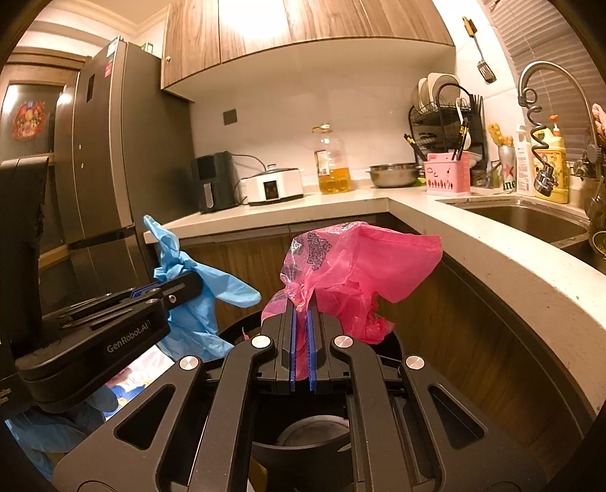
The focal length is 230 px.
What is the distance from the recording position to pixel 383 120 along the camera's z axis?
3.679 feet

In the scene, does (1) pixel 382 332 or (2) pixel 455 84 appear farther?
(2) pixel 455 84

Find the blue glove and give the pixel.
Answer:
(228,288)

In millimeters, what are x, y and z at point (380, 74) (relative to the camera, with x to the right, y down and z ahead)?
(472, -976, 1035)

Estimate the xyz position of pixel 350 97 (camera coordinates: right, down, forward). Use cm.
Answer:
(28.3, -81.5, 110.7)

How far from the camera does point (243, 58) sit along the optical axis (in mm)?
805

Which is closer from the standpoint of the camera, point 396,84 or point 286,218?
point 286,218

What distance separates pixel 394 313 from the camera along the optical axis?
0.773 meters

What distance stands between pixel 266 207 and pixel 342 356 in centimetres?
81.4

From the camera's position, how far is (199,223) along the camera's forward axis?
31.33 inches

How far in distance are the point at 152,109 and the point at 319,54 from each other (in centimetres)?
88.2

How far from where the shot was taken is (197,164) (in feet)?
3.470

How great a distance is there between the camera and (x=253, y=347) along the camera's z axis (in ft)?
0.246

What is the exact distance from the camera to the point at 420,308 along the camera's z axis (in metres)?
0.523

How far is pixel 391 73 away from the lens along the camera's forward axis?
1020 millimetres

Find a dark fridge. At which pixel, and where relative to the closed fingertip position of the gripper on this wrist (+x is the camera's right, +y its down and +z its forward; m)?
[110,159], offset (-0.756, -0.359, 0.509)

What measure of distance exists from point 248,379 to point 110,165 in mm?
1001

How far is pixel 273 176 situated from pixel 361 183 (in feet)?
1.742

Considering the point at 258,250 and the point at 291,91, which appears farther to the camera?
the point at 291,91

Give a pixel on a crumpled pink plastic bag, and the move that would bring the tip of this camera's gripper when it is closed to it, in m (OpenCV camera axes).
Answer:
(360, 257), offset (0.030, -0.028, -0.013)
